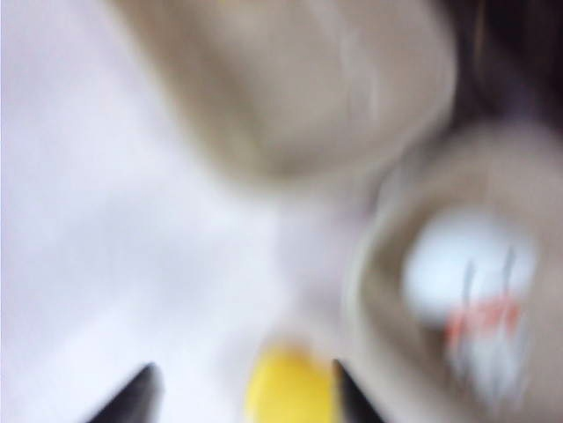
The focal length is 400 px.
Q: What left-right shift would put the TCP in line with the yellow duck at (286,387)? (in metres) Format: JSON Positive means right.
A: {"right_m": 0.008}
Q: After going 0.02 m forward, am I still short of the yellow duck at (286,387)? Format: JSON
A: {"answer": true}
